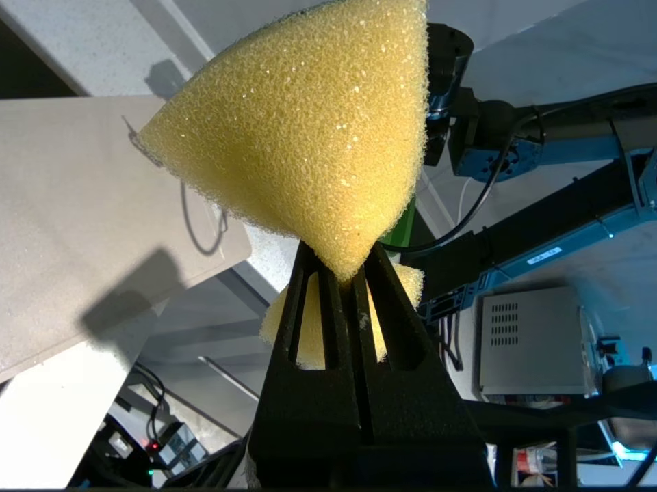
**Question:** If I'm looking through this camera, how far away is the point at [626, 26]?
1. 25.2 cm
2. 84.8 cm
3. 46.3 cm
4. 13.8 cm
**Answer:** 2. 84.8 cm

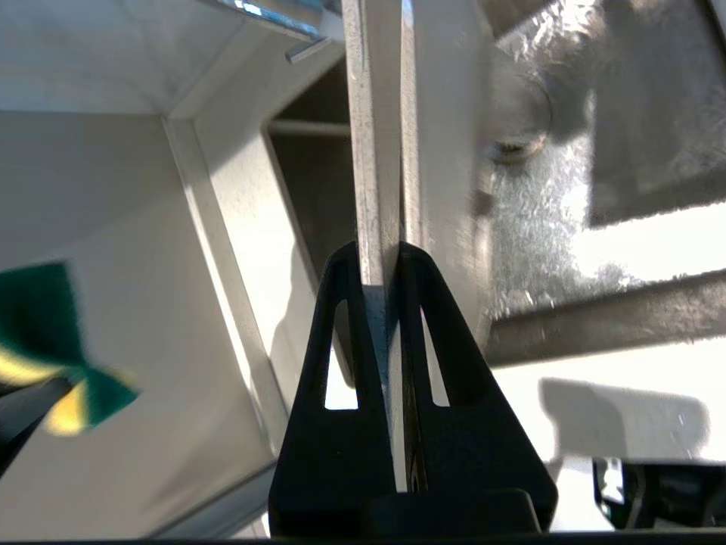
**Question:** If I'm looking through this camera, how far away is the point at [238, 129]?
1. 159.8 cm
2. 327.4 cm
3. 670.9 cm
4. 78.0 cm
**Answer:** 4. 78.0 cm

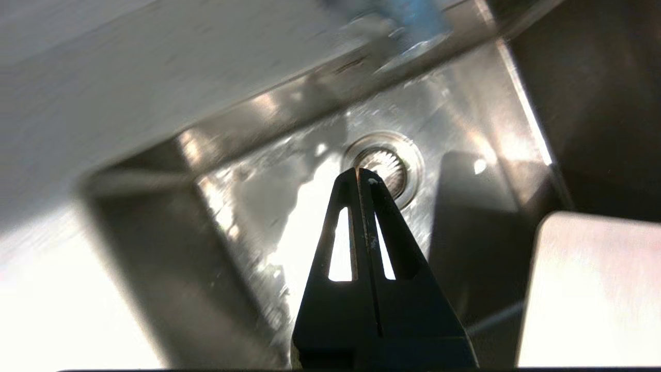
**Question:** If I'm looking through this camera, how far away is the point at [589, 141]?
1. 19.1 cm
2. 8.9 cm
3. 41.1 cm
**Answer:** 3. 41.1 cm

